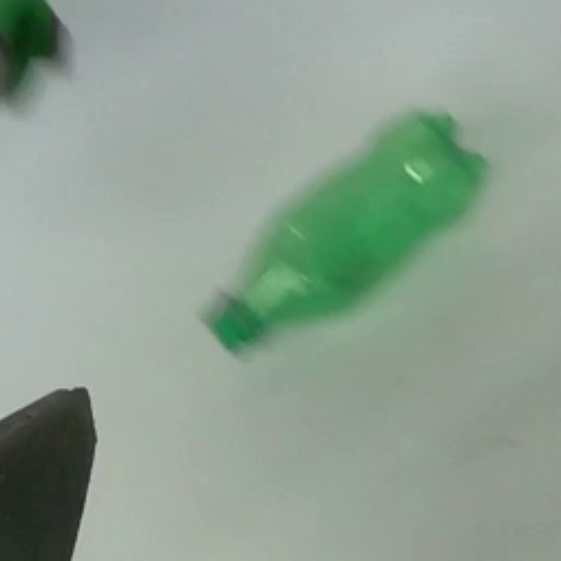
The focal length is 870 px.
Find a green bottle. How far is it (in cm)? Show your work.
Pixel: (350, 230)
Endpoints: (220, 338), (457, 143)
Span in the image = √((457 − 220)² + (338 − 143)²) = 307 px
Physical span ≈ 15.2 cm
Distance from the camera = focal length × physical span / span in the image = 870 × 15.2 / 307 = 43.1 cm
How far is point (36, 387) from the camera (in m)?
0.454
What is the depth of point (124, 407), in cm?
44.4
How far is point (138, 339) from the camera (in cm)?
45.9
